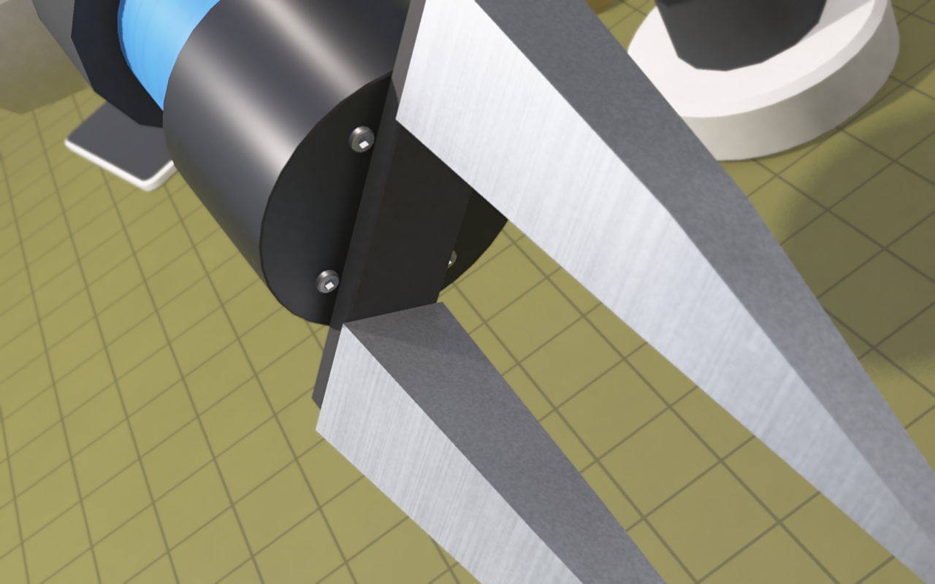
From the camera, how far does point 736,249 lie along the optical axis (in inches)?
6.79

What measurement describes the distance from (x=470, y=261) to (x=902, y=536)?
0.428 ft

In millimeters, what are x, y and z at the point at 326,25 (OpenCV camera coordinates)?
(-27, -51, 227)

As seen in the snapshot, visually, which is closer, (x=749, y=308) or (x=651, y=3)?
(x=749, y=308)

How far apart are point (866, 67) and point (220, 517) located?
0.355 m

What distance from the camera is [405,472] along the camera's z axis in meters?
0.237

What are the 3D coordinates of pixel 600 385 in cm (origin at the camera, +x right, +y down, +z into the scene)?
(5.6, 3.9, 49.3)

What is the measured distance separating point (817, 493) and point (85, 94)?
0.721 meters

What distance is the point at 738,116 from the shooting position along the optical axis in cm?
52.3

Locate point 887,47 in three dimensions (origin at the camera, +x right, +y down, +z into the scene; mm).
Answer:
(189, -110, 530)

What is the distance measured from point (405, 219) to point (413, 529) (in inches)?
10.85

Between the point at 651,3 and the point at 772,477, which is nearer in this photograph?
the point at 772,477

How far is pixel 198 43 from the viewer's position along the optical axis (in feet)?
0.780

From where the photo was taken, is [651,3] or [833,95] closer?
[833,95]

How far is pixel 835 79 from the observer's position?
1.687ft

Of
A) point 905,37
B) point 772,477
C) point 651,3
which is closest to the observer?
point 772,477

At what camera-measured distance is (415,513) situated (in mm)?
238

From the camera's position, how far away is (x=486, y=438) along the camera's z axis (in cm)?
22.7

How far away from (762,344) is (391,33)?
0.100 meters

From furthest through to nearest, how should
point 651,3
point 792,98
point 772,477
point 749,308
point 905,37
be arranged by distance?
point 651,3
point 905,37
point 792,98
point 772,477
point 749,308

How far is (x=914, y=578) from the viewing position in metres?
0.378

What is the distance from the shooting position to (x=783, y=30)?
523 mm
